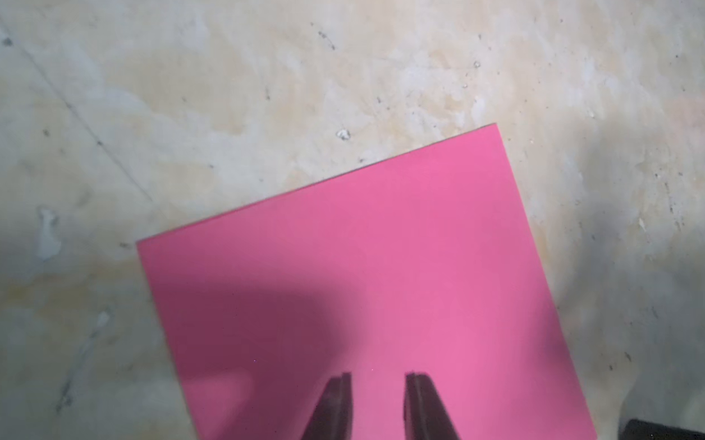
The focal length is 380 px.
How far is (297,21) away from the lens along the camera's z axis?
0.121 metres

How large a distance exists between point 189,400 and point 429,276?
8.0 cm

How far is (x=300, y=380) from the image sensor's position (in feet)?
0.366

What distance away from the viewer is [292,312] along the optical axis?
0.112 meters

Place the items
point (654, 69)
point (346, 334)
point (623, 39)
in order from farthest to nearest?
point (654, 69), point (623, 39), point (346, 334)

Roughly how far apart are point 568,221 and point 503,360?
81 millimetres

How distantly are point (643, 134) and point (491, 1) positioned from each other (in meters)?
0.161

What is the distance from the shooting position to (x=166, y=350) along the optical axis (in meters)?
0.097

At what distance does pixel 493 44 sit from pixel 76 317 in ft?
0.601

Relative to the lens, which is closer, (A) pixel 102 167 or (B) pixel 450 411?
(A) pixel 102 167

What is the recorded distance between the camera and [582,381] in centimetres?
17.7

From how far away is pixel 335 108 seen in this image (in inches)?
4.94

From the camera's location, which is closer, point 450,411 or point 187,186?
point 187,186

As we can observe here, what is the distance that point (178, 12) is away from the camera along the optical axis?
0.341 ft

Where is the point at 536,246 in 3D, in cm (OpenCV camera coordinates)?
(8.7, 1.2, 17.1)

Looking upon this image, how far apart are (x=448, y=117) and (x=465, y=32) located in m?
0.045

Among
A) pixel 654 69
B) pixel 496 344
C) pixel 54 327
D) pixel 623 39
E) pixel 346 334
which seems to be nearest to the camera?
pixel 54 327

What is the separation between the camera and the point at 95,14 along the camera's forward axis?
0.095 metres

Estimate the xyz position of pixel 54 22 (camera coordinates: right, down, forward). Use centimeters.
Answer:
(-7.0, -4.4, 9.1)

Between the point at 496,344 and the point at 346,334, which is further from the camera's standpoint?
the point at 496,344

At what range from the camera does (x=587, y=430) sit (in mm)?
174

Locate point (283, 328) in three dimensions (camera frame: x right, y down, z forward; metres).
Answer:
(-0.019, 0.028, 0.110)

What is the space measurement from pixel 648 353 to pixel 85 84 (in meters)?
0.283
